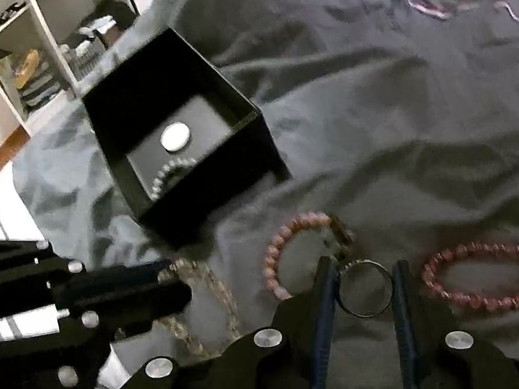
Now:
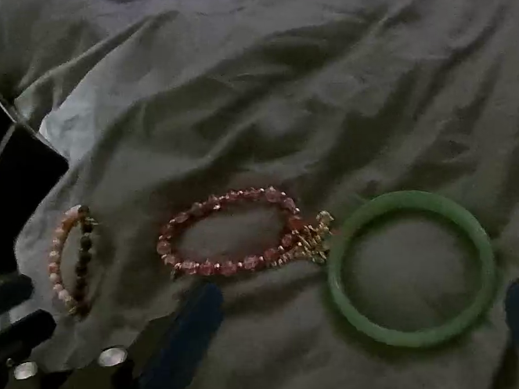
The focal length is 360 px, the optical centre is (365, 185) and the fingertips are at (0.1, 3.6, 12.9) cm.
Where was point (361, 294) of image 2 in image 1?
out of view
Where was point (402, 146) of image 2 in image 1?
out of view
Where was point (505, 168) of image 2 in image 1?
out of view
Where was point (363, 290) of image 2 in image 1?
out of view
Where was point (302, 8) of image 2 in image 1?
out of view
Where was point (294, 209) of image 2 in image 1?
out of view
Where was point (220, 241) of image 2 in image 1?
[478, 281]
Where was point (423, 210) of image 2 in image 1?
out of view
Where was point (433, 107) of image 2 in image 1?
out of view
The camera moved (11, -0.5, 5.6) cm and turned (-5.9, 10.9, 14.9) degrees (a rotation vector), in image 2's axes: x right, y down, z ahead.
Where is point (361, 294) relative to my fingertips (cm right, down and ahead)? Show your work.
In image 1: out of view, so can't triangulate
Estimated depth ≈ 15.2 cm
Right of the camera ≈ -0.2 cm
Down from the camera ≈ 4.8 cm
Offset = (right, down, depth) - fingertips = (-0.2, 4.8, 15.2) - (0.1, 3.6, 12.9) = (-0.3, 1.2, 2.3) cm
Is that point where the fingertips would close? no
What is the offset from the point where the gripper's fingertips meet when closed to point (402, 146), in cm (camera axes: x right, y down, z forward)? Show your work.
In image 1: out of view, so can't triangulate
Estimated depth ≈ 18.5 cm
Right of the camera = (x - centre x) × depth / focal length = (402 - 365) × 18.5 / 360 = 1.9 cm
Down from the camera = (y - centre y) × depth / focal length = (146 - 185) × 18.5 / 360 = -2.0 cm
Offset = (right, down, depth) - fingertips = (1.9, -2.0, 18.5) - (0.1, 3.6, 12.9) = (1.8, -5.6, 5.6) cm
Is that point where the fingertips would close? no
